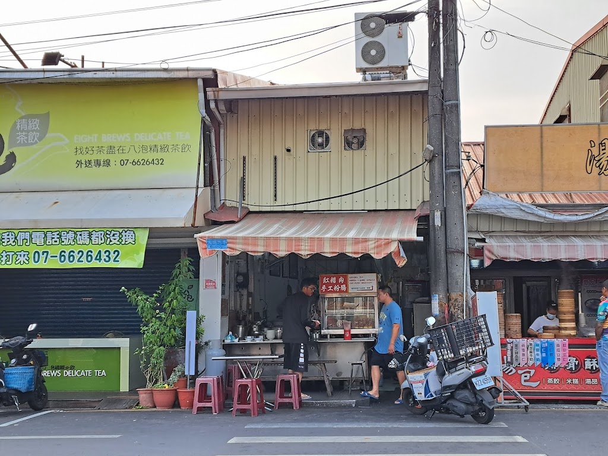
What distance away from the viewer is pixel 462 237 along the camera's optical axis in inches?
391

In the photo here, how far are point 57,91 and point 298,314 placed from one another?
19.9ft

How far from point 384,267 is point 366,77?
378cm

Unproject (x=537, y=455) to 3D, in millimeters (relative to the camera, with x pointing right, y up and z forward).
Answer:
(2386, -2326, 6980)

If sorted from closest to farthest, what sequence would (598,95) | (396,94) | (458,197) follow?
1. (458,197)
2. (396,94)
3. (598,95)

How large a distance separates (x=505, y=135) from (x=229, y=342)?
19.1ft

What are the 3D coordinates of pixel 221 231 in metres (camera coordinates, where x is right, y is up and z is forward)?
(-1.33, -0.06, 10.97)

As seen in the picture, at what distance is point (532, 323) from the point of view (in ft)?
42.5

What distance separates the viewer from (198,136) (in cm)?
1209

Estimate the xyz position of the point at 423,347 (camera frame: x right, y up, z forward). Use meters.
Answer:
(1.62, -1.62, 9.27)

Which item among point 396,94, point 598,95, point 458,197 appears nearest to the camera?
point 458,197

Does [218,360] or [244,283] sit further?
[244,283]

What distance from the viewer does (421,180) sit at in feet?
39.3

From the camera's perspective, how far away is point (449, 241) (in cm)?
993

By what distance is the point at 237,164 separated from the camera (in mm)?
12414

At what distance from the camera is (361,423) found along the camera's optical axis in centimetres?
913

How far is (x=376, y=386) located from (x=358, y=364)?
110 centimetres

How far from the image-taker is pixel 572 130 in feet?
37.0

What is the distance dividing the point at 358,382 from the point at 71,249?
17.7ft

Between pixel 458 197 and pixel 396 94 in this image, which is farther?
pixel 396 94

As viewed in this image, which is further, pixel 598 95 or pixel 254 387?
pixel 598 95

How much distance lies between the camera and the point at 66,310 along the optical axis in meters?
13.2

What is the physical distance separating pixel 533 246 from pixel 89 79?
26.6ft
